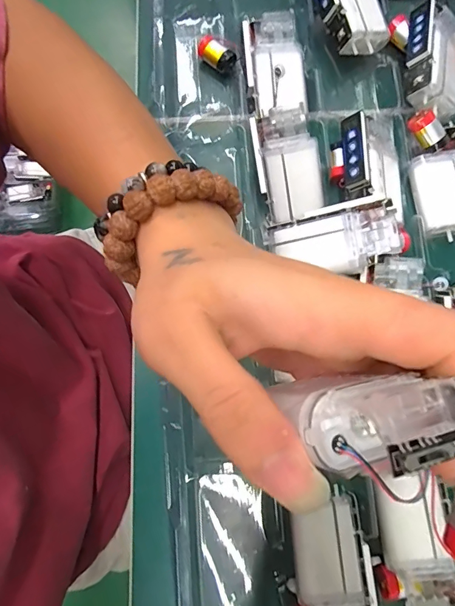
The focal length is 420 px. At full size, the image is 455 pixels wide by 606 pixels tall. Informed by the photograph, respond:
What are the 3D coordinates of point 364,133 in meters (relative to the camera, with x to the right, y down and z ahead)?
(0.090, -0.112, 0.273)

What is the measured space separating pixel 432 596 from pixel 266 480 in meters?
0.21

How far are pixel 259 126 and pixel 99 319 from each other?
25.1cm

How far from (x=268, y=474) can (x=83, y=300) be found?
1.119 feet

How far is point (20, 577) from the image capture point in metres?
0.30

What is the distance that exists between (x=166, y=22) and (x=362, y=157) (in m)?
0.19

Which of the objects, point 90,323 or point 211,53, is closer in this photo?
point 211,53

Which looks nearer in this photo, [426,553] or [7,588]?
[426,553]

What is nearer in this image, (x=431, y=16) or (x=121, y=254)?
(x=121, y=254)

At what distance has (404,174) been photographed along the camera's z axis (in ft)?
0.96

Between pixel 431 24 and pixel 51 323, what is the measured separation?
38.7 cm

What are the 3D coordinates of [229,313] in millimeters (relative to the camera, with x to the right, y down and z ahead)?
(0, 3, 132)

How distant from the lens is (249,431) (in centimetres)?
11.4

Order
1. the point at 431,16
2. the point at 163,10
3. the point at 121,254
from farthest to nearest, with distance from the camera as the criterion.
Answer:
the point at 163,10, the point at 431,16, the point at 121,254

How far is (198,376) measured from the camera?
4.68 inches

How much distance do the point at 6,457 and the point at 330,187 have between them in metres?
0.30

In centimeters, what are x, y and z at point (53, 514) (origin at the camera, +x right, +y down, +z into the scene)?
(-14.3, 17.3, 34.3)

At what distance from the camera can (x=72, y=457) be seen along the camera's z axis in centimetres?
37.9

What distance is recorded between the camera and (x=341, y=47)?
0.29 metres

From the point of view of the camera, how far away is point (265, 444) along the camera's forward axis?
0.11 m

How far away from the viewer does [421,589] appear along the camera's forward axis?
0.830ft

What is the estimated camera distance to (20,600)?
29.2 cm

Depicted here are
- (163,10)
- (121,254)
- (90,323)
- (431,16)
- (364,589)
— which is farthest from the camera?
(90,323)
